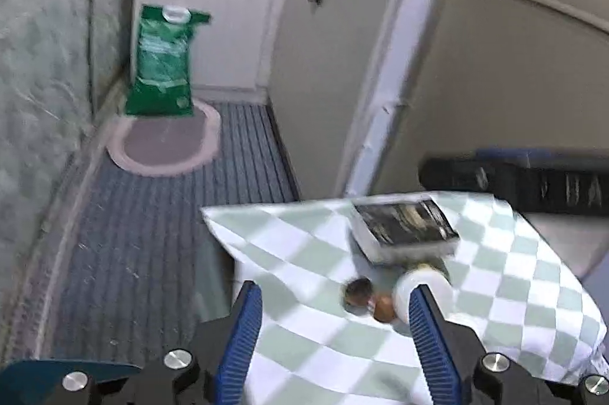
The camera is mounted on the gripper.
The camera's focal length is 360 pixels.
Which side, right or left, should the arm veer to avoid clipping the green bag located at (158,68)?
right
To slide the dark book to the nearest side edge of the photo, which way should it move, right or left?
right
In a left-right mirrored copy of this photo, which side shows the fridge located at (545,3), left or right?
left
